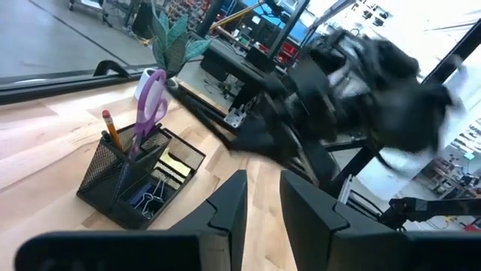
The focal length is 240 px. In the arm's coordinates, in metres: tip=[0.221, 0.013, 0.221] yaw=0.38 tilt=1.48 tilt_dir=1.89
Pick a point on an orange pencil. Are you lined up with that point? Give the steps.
Orange pencil: pixel (111, 126)
Spot straight below the gripper: below the image
Gap right in the image ≈ -0.116 m
Gap up in the image ≈ 0.172 m
Image right, in the arm's axes = (cos(yaw), sin(yaw)) = (cos(0.38), sin(0.38)) = (0.929, 0.371)
Image up, in the arm's axes = (-sin(yaw), cos(yaw)) = (-0.371, 0.929)
Move = gap right × image right + gap up × image up = -0.116 × (0.929, 0.371) + 0.172 × (-0.371, 0.929) = (-0.172, 0.117) m
Goal = tip + move = (0.221, 0.013) + (-0.172, 0.117) = (0.049, 0.130) m
Length of the move = √((-0.172)² + 0.117²) = 0.208 m
Lined up (within 0.02 m)? 0.208 ≥ 0.02, so no
